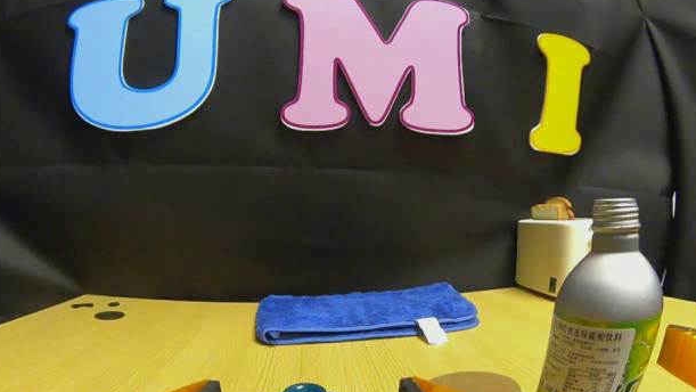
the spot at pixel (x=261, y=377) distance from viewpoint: 346 mm.
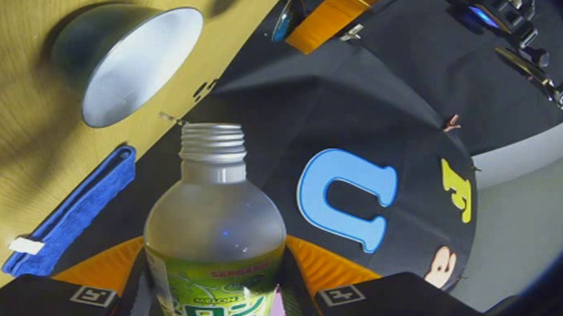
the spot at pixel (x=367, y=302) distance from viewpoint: 73 mm.
